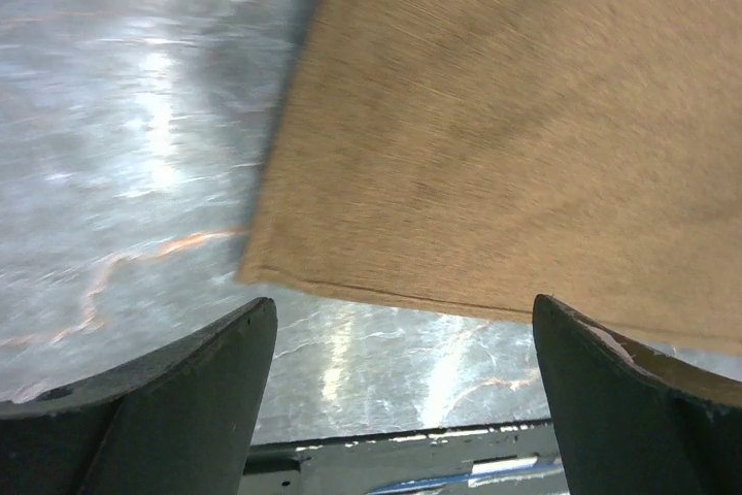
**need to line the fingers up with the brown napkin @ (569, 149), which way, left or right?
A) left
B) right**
B

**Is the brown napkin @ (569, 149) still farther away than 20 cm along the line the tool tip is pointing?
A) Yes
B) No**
B

